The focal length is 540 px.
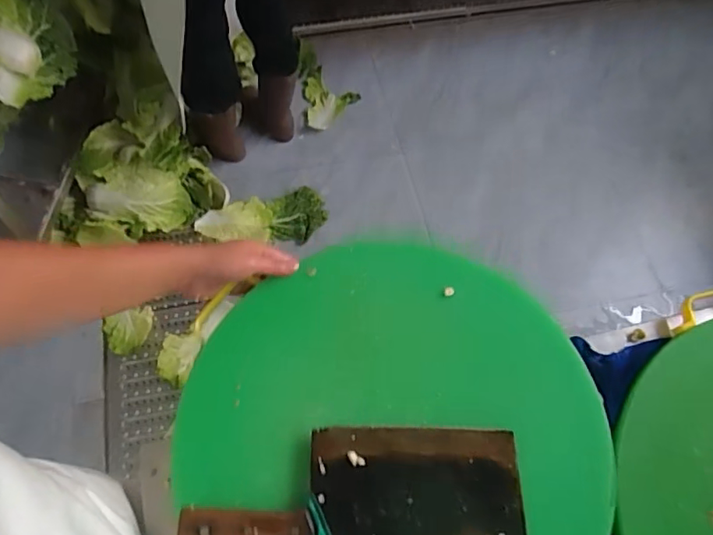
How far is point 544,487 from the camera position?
495 mm

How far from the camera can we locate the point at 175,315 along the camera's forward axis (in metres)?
1.482

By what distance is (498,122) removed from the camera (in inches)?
70.32

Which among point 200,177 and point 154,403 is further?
point 200,177

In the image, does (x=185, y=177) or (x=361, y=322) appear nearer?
(x=361, y=322)

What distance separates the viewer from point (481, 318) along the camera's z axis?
56.9 cm

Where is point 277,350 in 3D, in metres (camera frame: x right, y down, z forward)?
(-0.080, 0.085, 0.544)

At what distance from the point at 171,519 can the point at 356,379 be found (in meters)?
0.222

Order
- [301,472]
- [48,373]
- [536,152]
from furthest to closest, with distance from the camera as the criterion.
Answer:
[536,152]
[48,373]
[301,472]

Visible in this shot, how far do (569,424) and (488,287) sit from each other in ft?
0.520

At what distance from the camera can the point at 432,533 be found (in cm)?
47.1

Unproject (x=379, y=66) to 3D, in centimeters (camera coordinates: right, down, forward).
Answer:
(8.4, -72.7, 195.7)

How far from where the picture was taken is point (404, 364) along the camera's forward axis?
54.9 centimetres

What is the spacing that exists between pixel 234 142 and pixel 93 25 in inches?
17.49

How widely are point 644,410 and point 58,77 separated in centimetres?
132.1

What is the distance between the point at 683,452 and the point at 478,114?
146.2cm

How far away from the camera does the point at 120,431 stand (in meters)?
1.327

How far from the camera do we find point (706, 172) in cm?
160.3

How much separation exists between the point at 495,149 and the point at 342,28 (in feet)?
2.488

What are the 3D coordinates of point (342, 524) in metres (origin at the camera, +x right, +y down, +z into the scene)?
(-0.012, 0.225, 0.467)

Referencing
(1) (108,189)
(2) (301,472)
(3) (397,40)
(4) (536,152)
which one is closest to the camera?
(2) (301,472)

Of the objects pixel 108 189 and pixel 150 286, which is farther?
pixel 108 189

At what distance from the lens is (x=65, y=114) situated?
1453 mm
